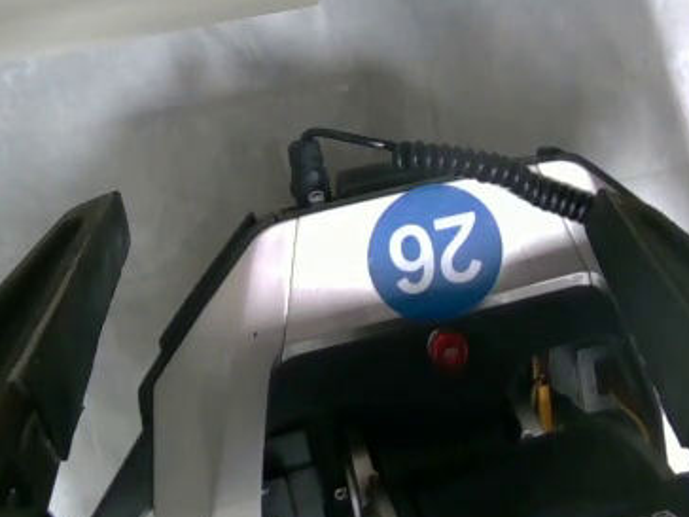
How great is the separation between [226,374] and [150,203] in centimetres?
27.0

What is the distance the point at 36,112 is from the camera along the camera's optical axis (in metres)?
0.592

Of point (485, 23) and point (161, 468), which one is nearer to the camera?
point (161, 468)

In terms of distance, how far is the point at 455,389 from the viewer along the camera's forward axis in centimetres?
46.9

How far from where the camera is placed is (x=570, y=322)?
18.78 inches

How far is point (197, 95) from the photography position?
0.617 m

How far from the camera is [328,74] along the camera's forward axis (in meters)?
0.636

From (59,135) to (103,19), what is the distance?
0.228 m

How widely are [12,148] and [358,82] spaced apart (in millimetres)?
358

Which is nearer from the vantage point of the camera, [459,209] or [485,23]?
[459,209]

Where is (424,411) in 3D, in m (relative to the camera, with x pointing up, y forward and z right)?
(-0.116, 0.475, 0.060)

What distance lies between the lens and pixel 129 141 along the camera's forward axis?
614 millimetres

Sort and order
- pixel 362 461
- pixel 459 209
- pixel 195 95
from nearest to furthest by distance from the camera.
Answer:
pixel 459 209
pixel 362 461
pixel 195 95

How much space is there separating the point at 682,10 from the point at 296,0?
0.467 metres

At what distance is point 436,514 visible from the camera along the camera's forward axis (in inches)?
13.85

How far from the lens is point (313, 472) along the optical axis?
1.644 ft

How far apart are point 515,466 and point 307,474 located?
0.186 metres

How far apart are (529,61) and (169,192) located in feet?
1.349

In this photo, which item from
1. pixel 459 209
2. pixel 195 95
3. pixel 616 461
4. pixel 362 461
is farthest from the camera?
pixel 195 95

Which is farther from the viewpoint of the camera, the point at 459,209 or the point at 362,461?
the point at 362,461

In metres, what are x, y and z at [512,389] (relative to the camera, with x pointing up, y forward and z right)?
(-0.111, 0.532, 0.141)

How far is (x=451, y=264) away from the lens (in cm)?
44.3

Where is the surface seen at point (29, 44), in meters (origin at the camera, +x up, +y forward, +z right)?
(0.155, 0.429, -0.229)
